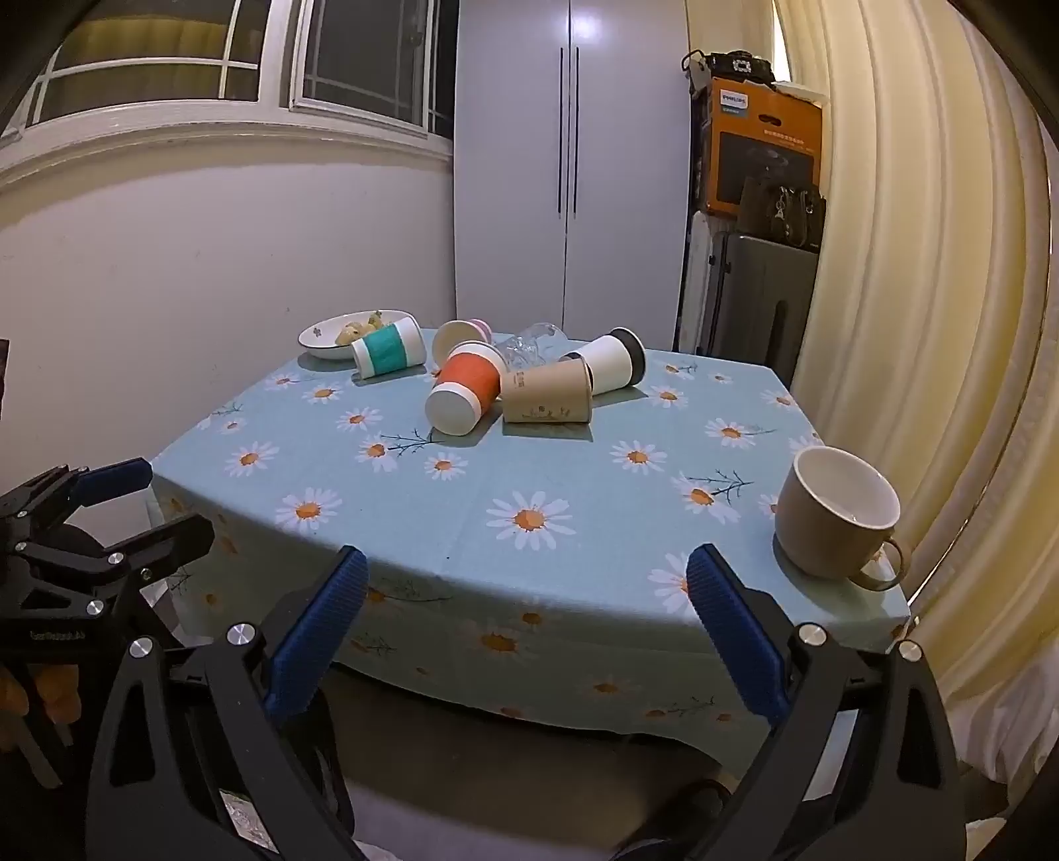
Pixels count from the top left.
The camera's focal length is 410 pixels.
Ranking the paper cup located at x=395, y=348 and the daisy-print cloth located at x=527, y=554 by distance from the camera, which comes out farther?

The paper cup

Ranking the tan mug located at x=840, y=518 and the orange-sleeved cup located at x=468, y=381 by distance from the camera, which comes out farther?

The orange-sleeved cup

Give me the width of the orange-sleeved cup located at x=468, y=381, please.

6 centimeters

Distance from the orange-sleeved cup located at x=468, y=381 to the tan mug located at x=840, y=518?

34 centimeters

